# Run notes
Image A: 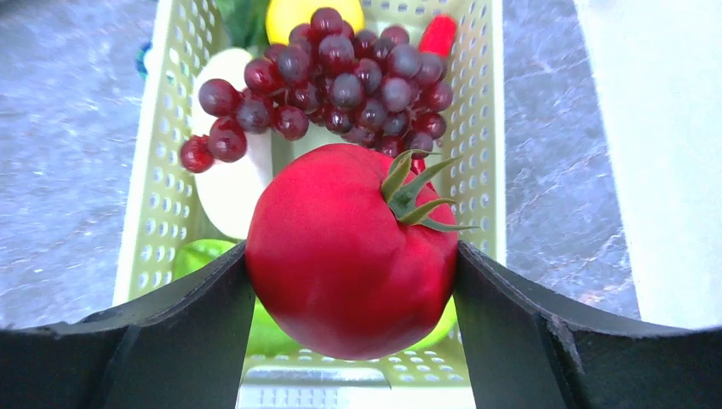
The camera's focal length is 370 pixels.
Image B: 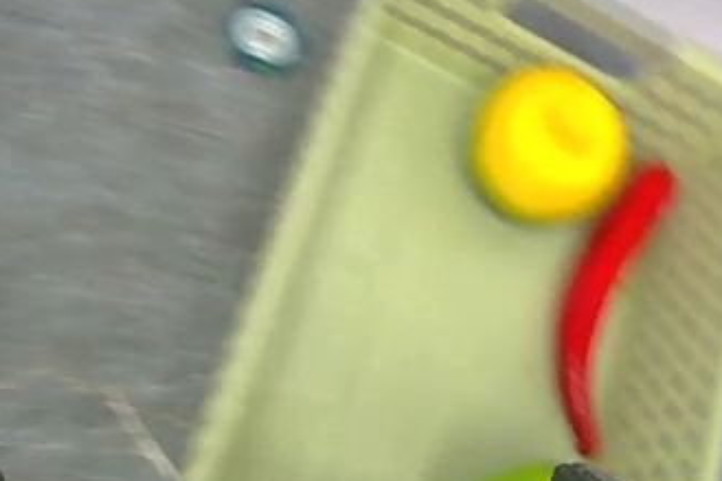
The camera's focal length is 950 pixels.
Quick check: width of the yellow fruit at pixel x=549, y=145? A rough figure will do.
About 73 mm

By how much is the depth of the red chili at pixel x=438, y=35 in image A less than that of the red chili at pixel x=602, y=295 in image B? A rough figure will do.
183 mm

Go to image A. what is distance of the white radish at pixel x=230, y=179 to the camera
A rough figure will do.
About 226 mm

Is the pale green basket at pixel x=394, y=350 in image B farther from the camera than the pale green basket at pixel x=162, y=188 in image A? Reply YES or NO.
YES

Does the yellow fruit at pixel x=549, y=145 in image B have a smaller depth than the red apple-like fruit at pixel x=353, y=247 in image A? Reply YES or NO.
NO

